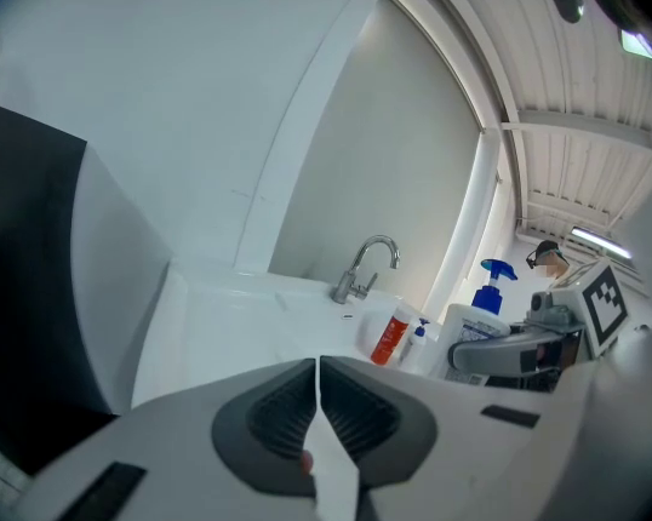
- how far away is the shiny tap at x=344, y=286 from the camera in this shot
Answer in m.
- That's 0.596 m.
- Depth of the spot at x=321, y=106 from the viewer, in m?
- I'd say 0.422 m.
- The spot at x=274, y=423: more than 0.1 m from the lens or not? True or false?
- False
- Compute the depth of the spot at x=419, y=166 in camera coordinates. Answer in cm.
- It's 90.9 cm away.
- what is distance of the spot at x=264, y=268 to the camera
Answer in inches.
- 19.4 in.
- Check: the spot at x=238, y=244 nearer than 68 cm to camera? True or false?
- True
